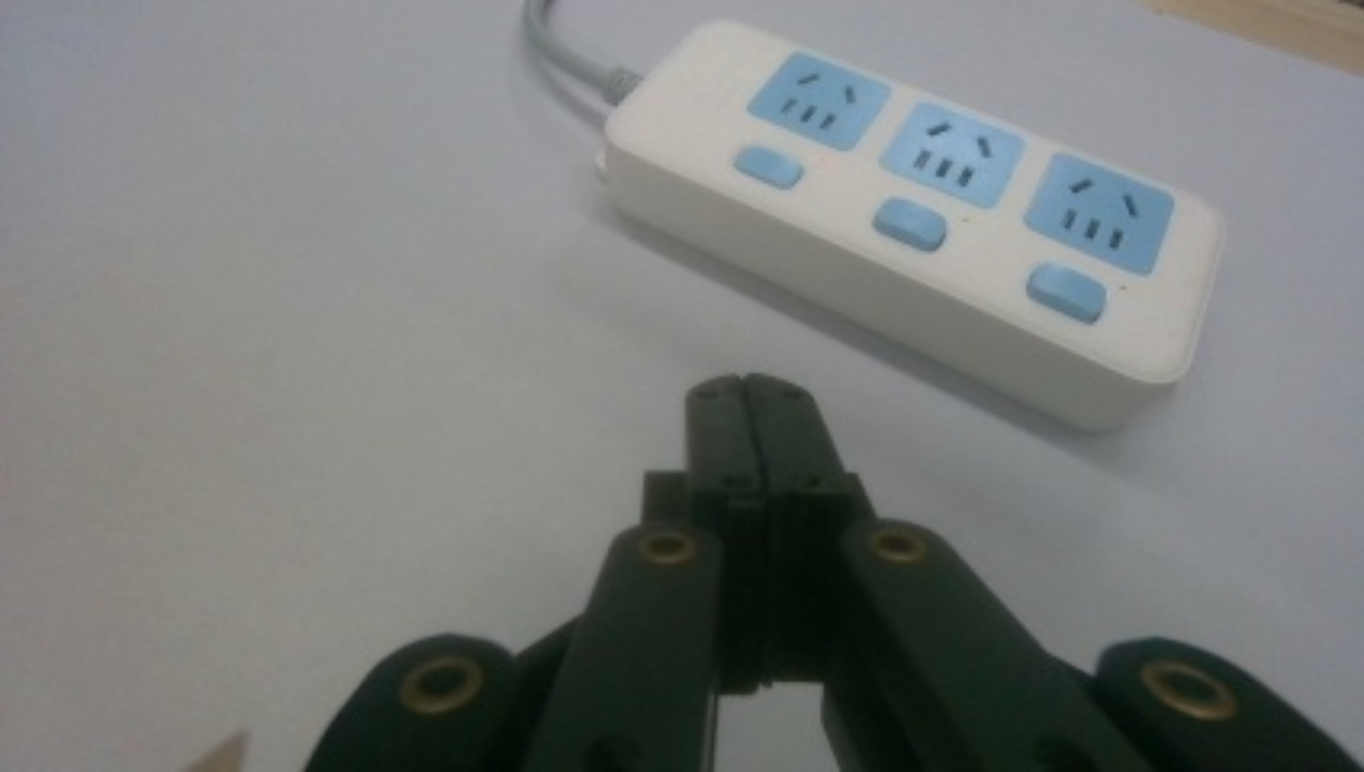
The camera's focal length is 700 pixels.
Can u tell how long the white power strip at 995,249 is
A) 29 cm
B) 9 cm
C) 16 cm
C
